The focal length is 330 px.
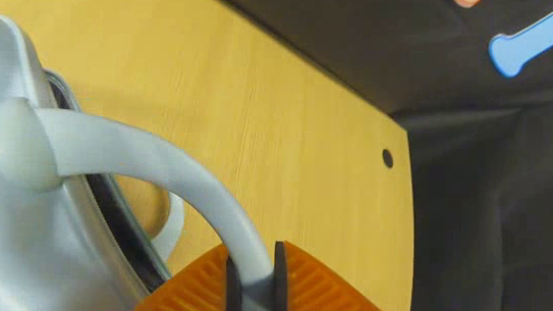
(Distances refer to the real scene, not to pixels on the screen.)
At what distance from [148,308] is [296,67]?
1.873ft

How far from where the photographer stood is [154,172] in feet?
0.324

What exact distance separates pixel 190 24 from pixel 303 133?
0.281 m

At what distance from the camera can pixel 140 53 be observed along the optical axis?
1.248 feet

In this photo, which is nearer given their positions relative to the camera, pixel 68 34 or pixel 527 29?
pixel 68 34

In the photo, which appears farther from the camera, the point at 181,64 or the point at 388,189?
the point at 388,189

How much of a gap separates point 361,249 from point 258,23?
20.66 inches

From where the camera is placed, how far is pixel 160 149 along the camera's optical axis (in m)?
0.100

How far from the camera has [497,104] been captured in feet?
2.292

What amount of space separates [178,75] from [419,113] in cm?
59.6

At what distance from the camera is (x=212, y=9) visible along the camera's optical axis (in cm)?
47.9

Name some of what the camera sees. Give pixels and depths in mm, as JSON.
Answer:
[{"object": "curved white handle", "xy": [144, 159], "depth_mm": 96}]

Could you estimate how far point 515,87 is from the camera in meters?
0.625

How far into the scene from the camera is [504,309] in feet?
2.449

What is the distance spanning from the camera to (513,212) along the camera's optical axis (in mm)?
774

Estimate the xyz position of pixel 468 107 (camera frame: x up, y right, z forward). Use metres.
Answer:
(0.123, 0.494, 0.723)

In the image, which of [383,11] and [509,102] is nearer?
[383,11]

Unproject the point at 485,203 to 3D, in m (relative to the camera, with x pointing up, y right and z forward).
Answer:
(-0.179, 0.607, 0.808)
